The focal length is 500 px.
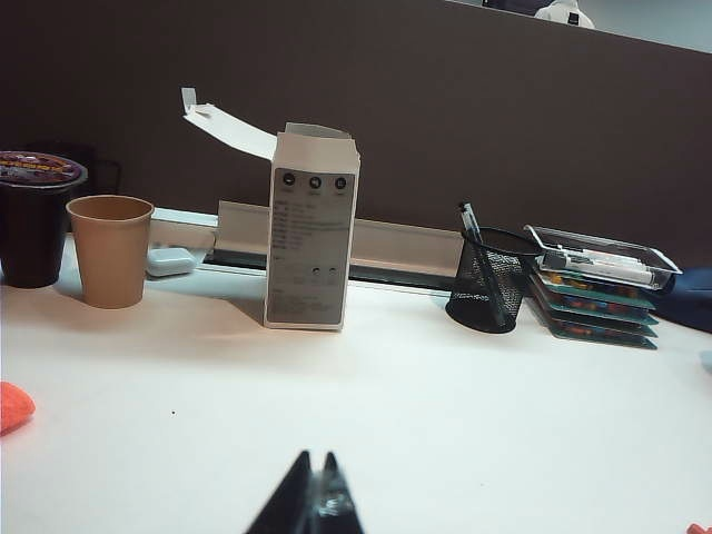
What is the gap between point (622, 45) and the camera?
665 mm

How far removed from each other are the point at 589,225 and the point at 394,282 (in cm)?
33.1

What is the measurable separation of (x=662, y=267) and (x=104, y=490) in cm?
63.9

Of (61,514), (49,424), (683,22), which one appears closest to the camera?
(61,514)

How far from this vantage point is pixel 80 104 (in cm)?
64.9

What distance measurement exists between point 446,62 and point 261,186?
0.975 feet

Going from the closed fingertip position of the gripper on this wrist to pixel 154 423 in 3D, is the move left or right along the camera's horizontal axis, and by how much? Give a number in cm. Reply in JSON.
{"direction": "left", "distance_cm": 13.8}

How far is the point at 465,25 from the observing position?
0.64 m

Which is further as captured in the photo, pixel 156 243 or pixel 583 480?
pixel 156 243

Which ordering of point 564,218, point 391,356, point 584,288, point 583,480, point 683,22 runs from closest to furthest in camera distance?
1. point 583,480
2. point 391,356
3. point 584,288
4. point 564,218
5. point 683,22

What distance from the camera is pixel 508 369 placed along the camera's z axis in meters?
0.50

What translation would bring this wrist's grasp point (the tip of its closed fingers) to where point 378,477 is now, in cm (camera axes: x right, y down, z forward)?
(1.8, 10.3, 24.6)

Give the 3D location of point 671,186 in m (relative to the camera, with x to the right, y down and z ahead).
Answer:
(0.455, -0.122, 0.755)

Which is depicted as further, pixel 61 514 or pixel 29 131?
pixel 29 131

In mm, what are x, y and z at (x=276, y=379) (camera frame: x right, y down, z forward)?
(-75, 93, 423)

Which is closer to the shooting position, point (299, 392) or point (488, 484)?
point (488, 484)

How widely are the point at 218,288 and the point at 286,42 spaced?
0.32 meters

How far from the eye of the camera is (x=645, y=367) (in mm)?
552

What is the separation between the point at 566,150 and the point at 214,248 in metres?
0.51

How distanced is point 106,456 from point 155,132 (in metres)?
0.47

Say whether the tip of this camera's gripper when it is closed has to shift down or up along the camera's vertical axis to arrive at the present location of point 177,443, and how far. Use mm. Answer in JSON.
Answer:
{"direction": "down", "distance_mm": 80}

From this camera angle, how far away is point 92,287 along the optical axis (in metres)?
0.48

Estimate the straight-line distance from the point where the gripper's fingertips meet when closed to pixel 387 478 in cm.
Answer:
26.8

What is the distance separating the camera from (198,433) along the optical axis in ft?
1.16

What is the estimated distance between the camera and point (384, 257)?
0.73 m

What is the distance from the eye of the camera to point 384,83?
0.66 meters

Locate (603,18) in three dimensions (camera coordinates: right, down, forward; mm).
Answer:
(1469, -1545, 3131)
